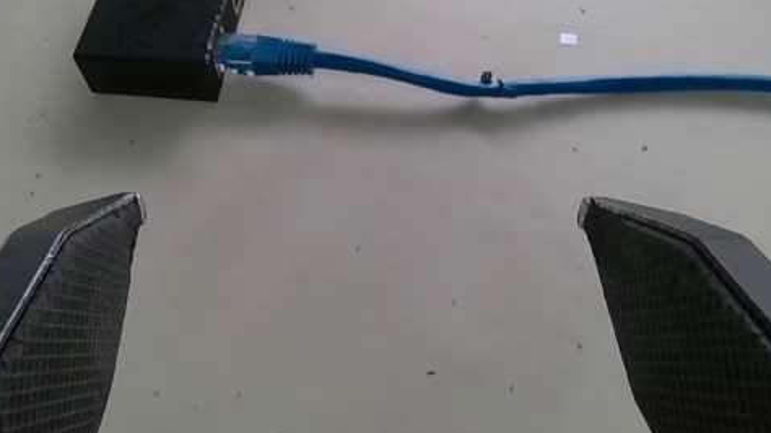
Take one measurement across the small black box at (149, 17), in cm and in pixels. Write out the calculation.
Physical size ~ 4.8 cm
Endpoints: (91, 13), (235, 24)
Size in pixels = sqrt((235 - 91)**2 + (24 - 13)**2) = 144 px
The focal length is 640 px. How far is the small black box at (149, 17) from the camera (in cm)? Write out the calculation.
Distance from the camera = focal length * physical size / size in pixels = 640 * 4.8 / 144 = 21.3 cm
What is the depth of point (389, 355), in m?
0.168
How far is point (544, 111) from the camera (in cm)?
20.9
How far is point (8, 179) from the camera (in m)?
0.208
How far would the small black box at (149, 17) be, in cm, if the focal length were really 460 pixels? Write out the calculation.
Distance from the camera = focal length * physical size / size in pixels = 460 * 4.8 / 144 = 15.3 cm
